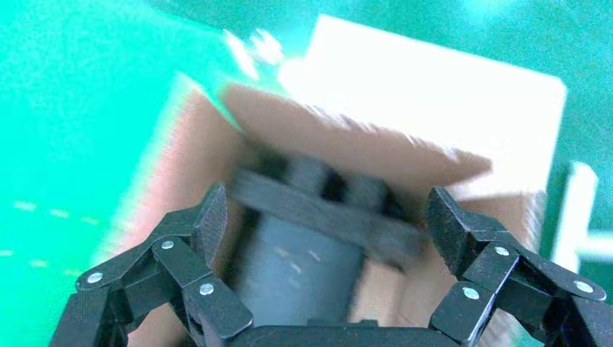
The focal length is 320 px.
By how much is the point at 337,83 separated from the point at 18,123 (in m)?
0.505

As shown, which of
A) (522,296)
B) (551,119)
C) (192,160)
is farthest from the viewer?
(551,119)

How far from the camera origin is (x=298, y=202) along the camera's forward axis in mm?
381

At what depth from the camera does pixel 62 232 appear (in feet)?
1.549

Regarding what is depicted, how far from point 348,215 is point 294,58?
254 millimetres

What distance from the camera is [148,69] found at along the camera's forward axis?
49.0 centimetres

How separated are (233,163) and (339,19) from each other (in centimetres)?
28.2

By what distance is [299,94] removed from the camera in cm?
46.9

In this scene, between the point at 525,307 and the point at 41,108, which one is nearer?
the point at 525,307

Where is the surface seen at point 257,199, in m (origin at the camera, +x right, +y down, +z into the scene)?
(-0.062, 0.027, 0.382)

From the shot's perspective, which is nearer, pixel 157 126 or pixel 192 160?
pixel 192 160

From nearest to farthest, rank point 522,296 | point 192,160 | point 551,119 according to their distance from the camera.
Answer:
point 522,296 → point 192,160 → point 551,119

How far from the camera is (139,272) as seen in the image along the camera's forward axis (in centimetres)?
9.6

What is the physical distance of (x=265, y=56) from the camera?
479 millimetres

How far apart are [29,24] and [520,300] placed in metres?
0.722

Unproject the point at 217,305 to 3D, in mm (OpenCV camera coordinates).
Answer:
(-22, 32, 77)

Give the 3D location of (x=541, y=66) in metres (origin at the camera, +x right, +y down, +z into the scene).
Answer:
(0.336, -0.160, 0.451)

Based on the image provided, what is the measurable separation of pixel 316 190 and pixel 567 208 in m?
0.347

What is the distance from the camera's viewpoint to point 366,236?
0.372 metres

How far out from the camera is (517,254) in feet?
0.326

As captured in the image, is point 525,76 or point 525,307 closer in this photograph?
point 525,307

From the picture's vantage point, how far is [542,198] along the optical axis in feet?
1.409

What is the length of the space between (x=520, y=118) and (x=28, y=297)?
30.11 inches
